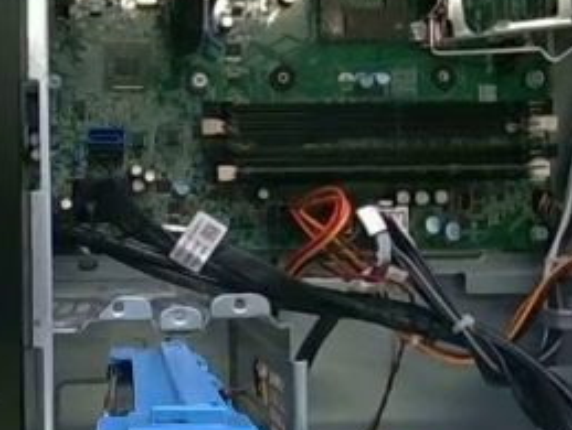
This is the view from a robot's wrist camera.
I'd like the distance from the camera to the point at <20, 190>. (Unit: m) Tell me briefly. The camera depth at the point at <20, 190> is 0.236 meters.
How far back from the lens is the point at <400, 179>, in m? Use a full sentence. In this image, the depth of the point at <400, 179> is roughly 0.415 meters.
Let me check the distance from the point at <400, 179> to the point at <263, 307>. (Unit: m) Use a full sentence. Measured point to point, the point at <400, 179> and the point at <263, 307> are 0.166 meters apart.
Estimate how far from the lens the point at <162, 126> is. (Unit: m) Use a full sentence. In camera coordinates, the point at <162, 126> has a depth of 0.400 meters.
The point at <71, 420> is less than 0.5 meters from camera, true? yes
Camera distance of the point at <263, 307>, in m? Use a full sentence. From the lens, the point at <263, 307> is about 0.265 meters away.
